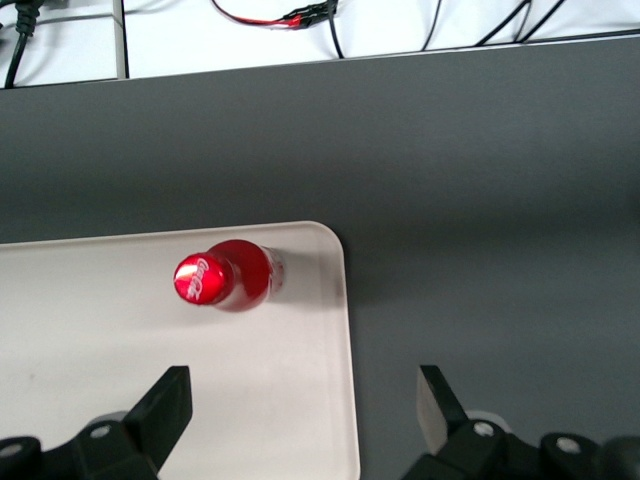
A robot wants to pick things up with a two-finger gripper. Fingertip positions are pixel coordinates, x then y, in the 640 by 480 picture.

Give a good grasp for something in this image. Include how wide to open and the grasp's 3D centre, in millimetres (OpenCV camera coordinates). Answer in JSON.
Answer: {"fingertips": [[224, 233], [231, 324]], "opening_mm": 53, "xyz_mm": [-56, 22, 224]}

